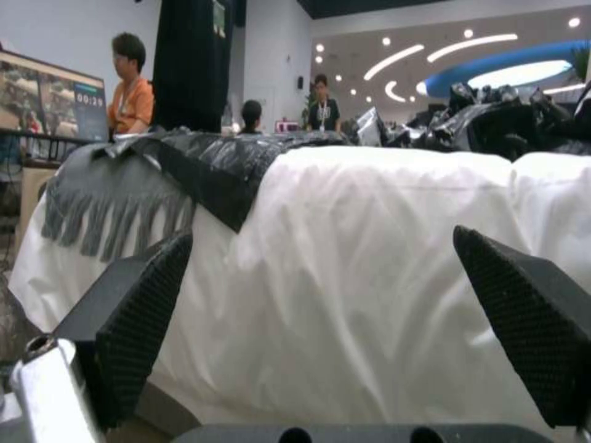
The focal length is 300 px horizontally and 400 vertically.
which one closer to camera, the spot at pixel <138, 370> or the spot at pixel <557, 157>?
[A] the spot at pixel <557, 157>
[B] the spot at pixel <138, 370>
B

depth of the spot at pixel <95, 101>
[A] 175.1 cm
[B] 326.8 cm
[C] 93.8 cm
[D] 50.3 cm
A

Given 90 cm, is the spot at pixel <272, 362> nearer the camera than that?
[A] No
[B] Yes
B

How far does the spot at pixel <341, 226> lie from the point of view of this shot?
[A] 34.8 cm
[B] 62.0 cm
A

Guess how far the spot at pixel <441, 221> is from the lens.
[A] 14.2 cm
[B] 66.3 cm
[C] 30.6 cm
C

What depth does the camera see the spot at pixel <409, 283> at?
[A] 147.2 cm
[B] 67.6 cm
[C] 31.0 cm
C

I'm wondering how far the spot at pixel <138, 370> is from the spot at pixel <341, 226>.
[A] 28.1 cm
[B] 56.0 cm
A

